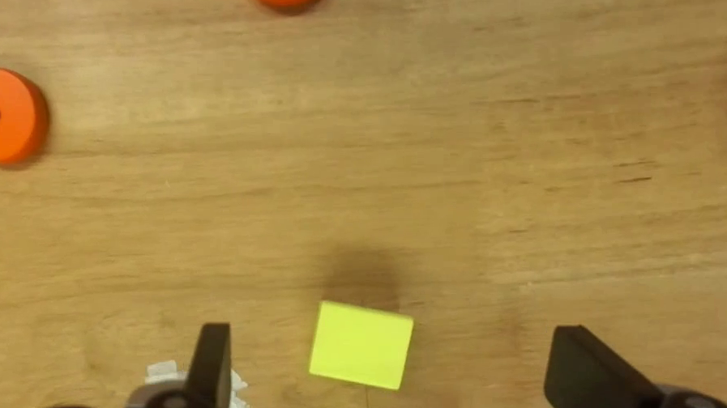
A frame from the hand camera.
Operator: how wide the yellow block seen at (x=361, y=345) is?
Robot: 3.5 cm
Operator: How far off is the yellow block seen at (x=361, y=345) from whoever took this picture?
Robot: 21.8 cm
